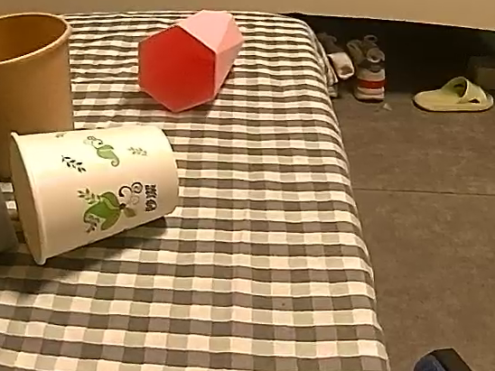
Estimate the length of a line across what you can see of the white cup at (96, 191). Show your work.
Physical span ≈ 5.8 cm
Opposite edges: (91, 129), (100, 239)
Span in pixels = √((100 − 91)² + (239 − 129)²) = 110 px
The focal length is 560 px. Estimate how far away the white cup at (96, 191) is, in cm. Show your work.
Distance from the camera = focal length × physical span / span in pixels = 560 × 5.8 / 110 = 29.5 cm
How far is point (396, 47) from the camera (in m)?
1.630
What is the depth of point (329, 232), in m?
0.312
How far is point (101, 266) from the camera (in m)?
0.298
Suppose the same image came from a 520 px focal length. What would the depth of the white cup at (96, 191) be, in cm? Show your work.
Distance from the camera = focal length × physical span / span in pixels = 520 × 5.8 / 110 = 27.4 cm
